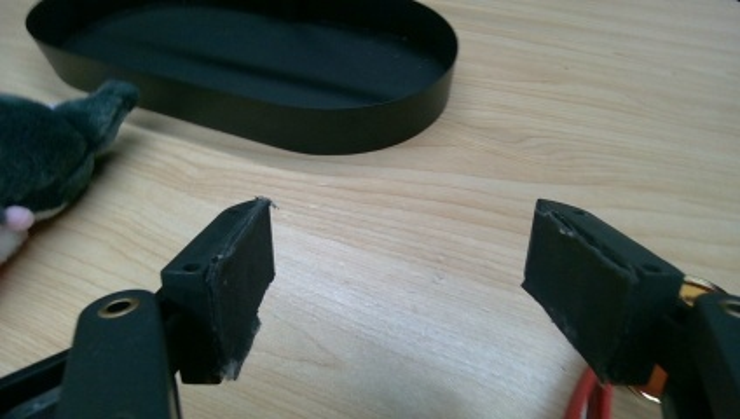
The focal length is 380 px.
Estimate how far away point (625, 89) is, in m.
0.257
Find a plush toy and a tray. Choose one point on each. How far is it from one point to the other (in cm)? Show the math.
Plush toy: at (54, 137), depth: about 16.4 cm
Tray: at (315, 75), depth: about 25.7 cm
Offset across the image: about 11.6 cm
Depth offset = 25.7 - 16.4 = 9.3 cm
Total distance = sqrt(offset across the image^2 + depth offset^2) = sqrt(11.6^2 + 9.3^2) = 14.9 cm
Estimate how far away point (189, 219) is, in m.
0.176
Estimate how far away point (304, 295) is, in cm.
15.2
